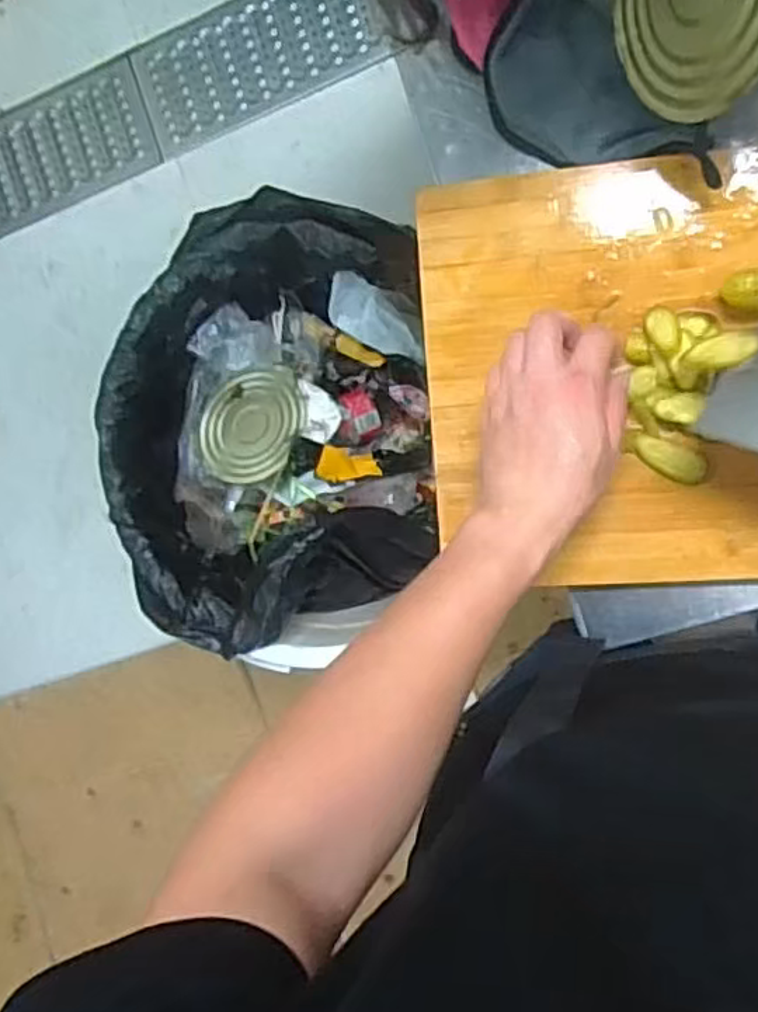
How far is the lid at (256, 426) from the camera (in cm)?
101.4
